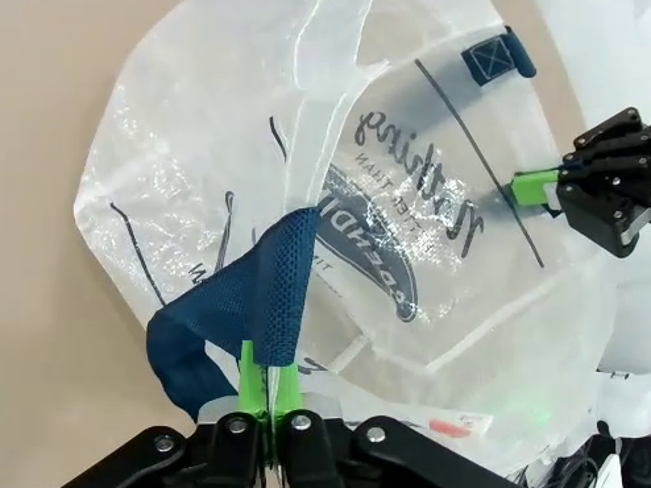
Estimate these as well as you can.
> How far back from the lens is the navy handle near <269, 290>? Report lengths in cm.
13.0 cm.
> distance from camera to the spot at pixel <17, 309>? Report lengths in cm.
30.7 cm.
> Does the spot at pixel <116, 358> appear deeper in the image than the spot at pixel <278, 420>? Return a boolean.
True
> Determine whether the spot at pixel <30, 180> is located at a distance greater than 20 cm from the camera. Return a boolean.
True
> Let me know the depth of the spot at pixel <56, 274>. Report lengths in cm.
32.5 cm.
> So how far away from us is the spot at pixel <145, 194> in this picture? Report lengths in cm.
31.9 cm.
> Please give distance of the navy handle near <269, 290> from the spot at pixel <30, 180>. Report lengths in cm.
29.4 cm.
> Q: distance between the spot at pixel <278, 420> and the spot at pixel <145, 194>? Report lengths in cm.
24.7 cm.
